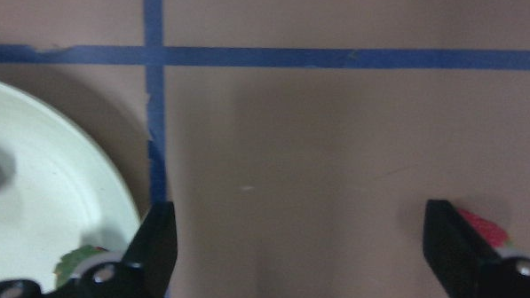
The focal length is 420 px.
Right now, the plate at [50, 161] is 142 millimeters from the gripper tips.
